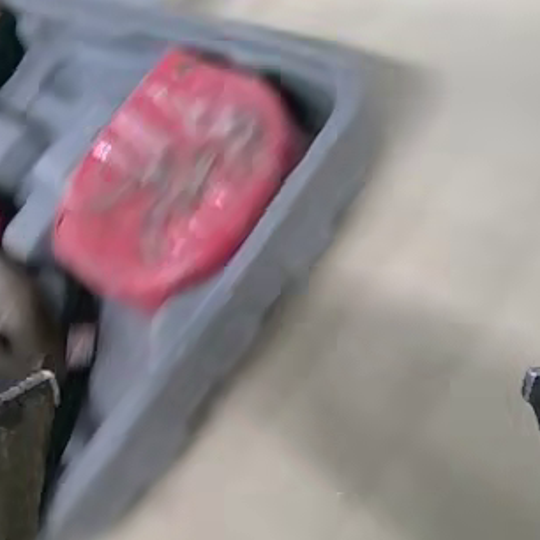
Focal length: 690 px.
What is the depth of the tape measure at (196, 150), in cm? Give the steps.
Physical span ≈ 6.0 cm
Edges: (99, 292), (250, 73)
Apparent span = √((250 − 99)² + (292 − 73)²) = 266 px
Depth = focal length × physical span ÷ apparent span = 690 × 6.0 ÷ 266 = 15.6 cm
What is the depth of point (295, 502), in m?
0.131
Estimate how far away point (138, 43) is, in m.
0.196
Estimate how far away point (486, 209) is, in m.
0.137
